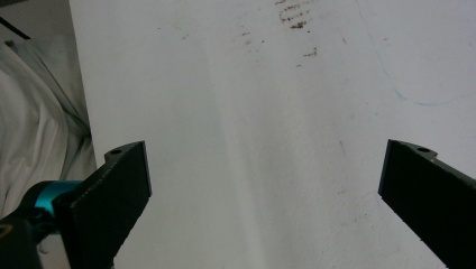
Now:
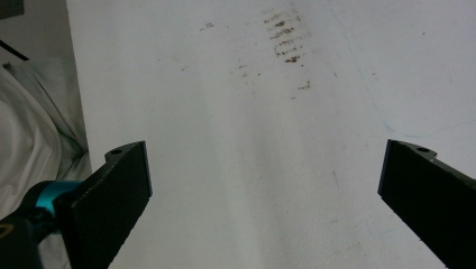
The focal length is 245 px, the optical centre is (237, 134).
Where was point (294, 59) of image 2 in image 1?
[300, 25]
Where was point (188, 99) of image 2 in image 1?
[189, 68]
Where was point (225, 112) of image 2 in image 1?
[227, 81]
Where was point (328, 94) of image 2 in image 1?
[336, 61]
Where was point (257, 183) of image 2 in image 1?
[260, 153]
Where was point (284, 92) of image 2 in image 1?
[289, 59]
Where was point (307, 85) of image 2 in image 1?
[313, 52]
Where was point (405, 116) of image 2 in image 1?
[419, 83]
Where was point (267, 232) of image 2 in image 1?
[270, 203]
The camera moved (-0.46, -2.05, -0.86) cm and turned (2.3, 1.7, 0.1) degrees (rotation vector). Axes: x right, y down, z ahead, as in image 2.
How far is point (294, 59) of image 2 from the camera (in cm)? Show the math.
Match in image 1: (300, 25)
Lens distortion: small
With the camera's turn undone = (300, 25) rotated by (-2.3, -1.7, -0.1) degrees = (291, 37)
Shift in y = 37 − 59 = -22 px
Pixels from centre = 37 − 134 = -97 px
Depth = (focal length × move down − pixels from centre × move ahead) ÷ shift = (245 × (-2.05) − (-97) × (-0.86)) ÷ (-22) = (-502.25 − 83.42) ÷ (-22) = -585.67 ÷ (-22) = 26.6 cm
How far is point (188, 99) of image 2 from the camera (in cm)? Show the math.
Match in image 1: (189, 68)
Lens distortion: small
With the camera's turn undone = (189, 68) rotated by (-2.3, -1.7, -0.1) degrees = (182, 78)
Shift in y = 78 − 99 = -21 px
Pixels from centre = 78 − 134 = -56 px
Depth = (focal length × move down − pixels from centre × move ahead) ÷ shift = (245 × (-2.05) − (-56) × (-0.86)) ÷ (-21) = (-502.25 − 48.16) ÷ (-21) = -550.41 ÷ (-21) = 26.2 cm
